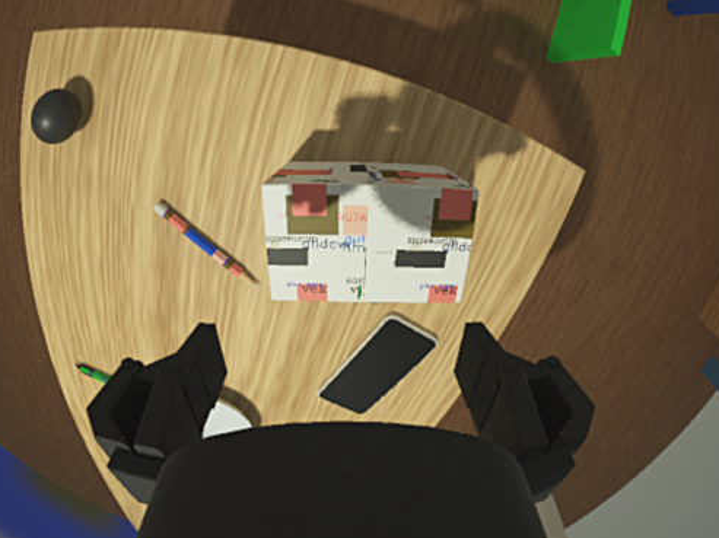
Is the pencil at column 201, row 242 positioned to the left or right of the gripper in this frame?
left
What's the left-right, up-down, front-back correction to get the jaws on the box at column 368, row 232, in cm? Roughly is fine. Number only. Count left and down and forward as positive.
[-2, -1, 10]
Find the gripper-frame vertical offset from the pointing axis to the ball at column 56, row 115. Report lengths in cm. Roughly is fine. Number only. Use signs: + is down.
-11
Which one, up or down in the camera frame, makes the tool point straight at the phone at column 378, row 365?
down
